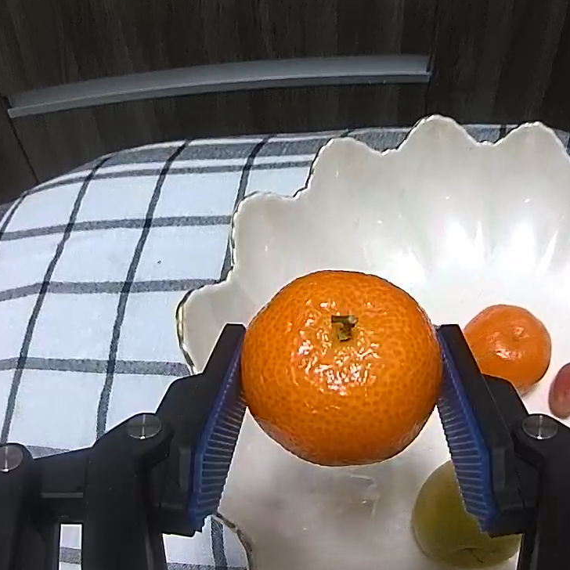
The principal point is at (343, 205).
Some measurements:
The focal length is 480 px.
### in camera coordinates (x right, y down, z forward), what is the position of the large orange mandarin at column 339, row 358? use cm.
(0.0, 2.8, 9.1)

